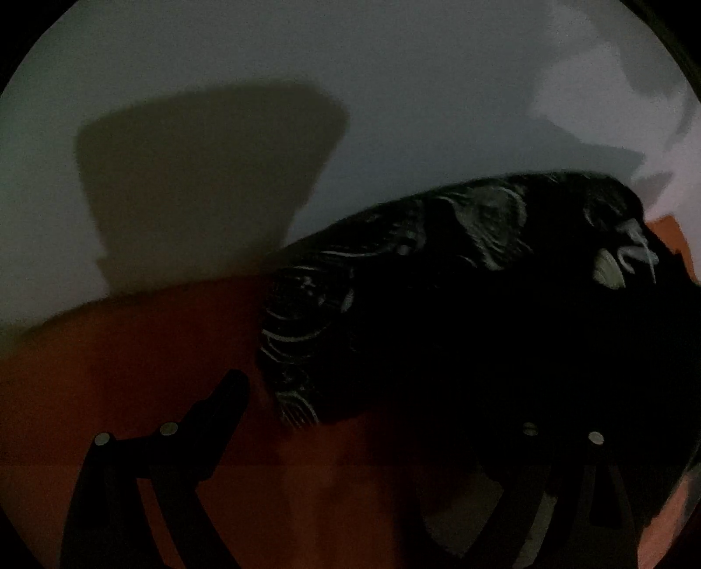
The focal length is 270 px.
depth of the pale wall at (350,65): 2.1 in
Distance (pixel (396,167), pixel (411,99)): 1.2 in
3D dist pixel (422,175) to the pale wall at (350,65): 2.3 in
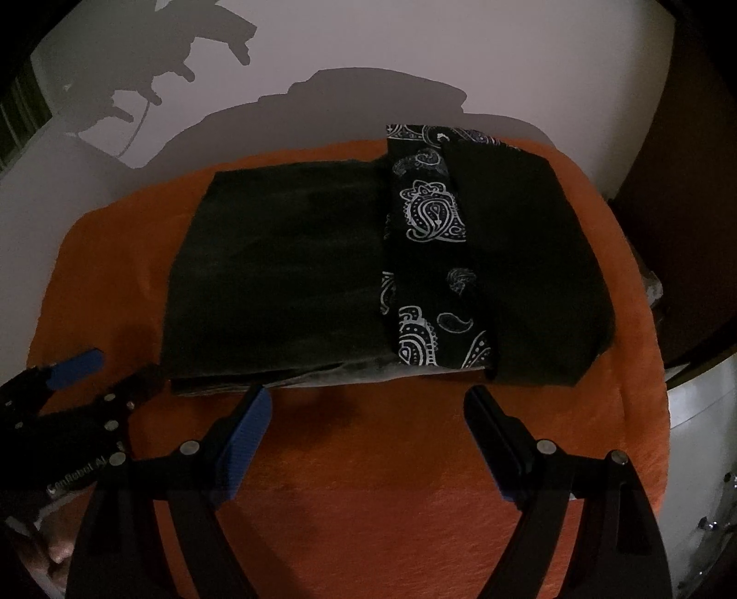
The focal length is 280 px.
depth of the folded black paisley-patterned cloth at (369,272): 9.3 in
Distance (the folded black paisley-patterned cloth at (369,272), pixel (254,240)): 5.4 in
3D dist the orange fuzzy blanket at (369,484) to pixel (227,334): 7.4 in
